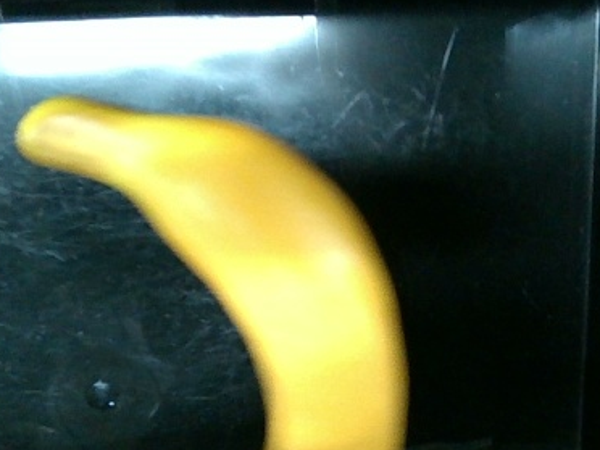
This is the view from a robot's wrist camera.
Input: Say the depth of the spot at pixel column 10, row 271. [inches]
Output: 7.1
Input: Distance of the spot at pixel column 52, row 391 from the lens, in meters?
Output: 0.187
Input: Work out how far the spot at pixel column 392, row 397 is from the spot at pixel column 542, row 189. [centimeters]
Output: 8.1
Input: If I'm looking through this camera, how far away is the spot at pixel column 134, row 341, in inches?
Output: 7.3
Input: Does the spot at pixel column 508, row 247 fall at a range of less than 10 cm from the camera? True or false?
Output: false
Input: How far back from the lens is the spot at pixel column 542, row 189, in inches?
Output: 7.1
